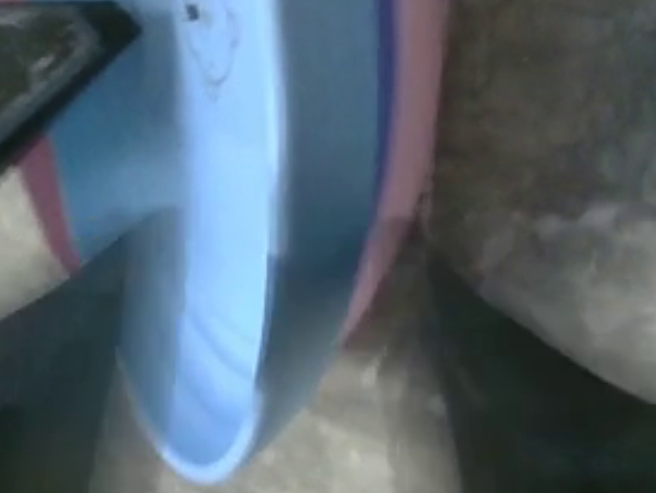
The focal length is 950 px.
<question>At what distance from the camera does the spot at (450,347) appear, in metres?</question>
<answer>0.095 m</answer>
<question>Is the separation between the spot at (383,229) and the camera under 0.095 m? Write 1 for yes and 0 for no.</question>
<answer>0</answer>
